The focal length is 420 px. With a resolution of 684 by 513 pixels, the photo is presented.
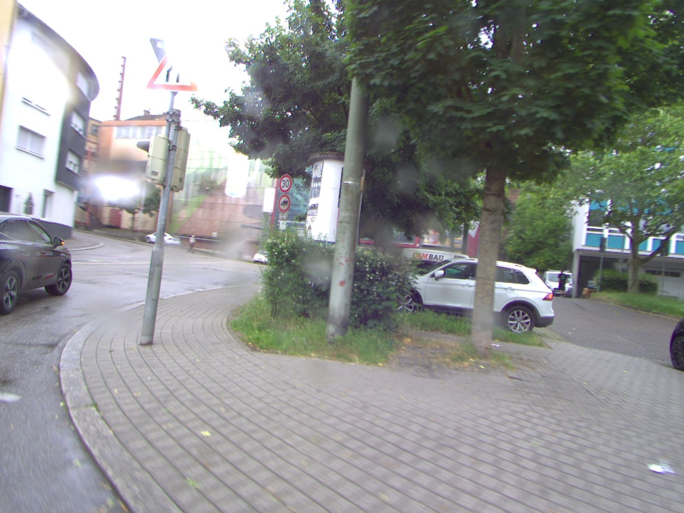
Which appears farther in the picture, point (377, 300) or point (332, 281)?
point (377, 300)

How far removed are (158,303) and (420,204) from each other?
7303 millimetres

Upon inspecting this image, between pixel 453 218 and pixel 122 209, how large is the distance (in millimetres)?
53667

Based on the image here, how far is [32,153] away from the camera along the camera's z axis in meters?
26.9

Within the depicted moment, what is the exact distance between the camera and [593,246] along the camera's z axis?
3513 cm

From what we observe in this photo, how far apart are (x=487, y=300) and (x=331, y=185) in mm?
4310

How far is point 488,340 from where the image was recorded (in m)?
6.06

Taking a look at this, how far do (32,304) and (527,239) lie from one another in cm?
4090

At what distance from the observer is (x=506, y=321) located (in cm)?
980

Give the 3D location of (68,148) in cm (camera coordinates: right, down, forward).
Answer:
(-1926, -729, 2975)

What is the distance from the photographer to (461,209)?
33.9 feet

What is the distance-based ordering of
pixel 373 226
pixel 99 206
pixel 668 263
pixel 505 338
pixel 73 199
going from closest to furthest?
pixel 505 338, pixel 373 226, pixel 73 199, pixel 668 263, pixel 99 206

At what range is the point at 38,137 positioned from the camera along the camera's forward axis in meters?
27.3

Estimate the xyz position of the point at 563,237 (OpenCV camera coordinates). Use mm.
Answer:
(21674, -1723, 41554)

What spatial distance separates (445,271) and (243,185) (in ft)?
167

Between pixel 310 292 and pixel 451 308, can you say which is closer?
pixel 310 292

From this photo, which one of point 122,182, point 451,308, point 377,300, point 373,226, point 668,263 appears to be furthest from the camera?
point 122,182

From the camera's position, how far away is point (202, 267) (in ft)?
76.5

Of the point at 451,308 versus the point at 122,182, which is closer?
the point at 451,308

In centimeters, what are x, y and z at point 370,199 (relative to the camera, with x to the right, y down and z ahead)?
(71, -136, 1054)

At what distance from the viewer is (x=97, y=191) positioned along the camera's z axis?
6453 centimetres

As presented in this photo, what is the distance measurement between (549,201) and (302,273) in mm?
16926

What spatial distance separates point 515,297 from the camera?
32.1ft
